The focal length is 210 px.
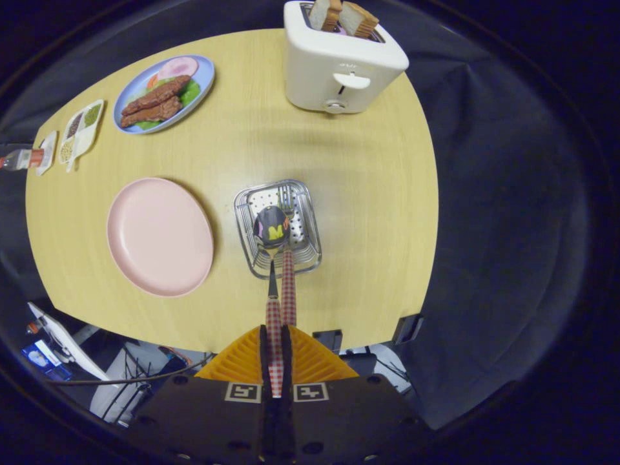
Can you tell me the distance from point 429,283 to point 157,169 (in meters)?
0.55

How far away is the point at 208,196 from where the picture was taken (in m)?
0.27

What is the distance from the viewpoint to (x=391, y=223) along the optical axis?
0.33m

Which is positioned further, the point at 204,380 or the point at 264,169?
the point at 264,169

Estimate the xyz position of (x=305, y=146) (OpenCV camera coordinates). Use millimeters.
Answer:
(-2, -146, 283)

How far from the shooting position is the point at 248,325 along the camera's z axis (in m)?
0.32

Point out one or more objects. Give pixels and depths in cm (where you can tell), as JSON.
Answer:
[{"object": "divided condiment tray", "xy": [81, 128]}, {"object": "round wooden table", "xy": [369, 194], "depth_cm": 31.2}, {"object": "spoon", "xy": [271, 228]}, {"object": "fork", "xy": [289, 285]}, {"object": "small bottle", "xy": [20, 159]}, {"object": "white toaster", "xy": [340, 65]}]

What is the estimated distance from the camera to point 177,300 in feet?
0.96

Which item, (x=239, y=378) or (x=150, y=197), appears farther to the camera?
(x=150, y=197)

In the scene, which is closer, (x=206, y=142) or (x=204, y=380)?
(x=204, y=380)

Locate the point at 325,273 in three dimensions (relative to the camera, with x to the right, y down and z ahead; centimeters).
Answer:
(2.6, 7.3, 32.2)

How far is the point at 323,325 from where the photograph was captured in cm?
34.0

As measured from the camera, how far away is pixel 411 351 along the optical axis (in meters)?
0.38

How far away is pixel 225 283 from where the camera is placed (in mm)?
299

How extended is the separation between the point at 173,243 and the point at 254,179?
0.17m

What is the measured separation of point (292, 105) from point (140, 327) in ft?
1.90

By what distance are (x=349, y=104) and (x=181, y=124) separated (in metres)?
0.26

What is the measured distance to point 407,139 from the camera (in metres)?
0.31
